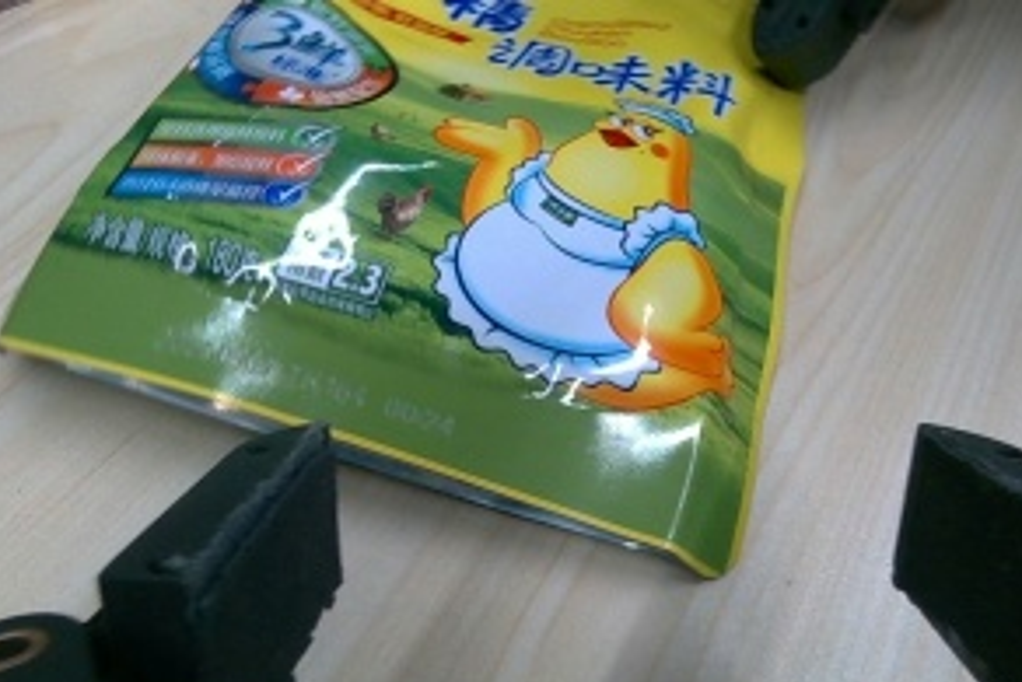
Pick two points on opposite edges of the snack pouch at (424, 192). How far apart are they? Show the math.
Actual size ≈ 13.6 cm
Edges: (155, 105), (778, 307)
Size in pixels = sqrt((778 - 155)^2 + (307 - 105)^2) = 655 px
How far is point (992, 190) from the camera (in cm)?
19.7
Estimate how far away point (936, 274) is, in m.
0.180
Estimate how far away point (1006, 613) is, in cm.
7.7
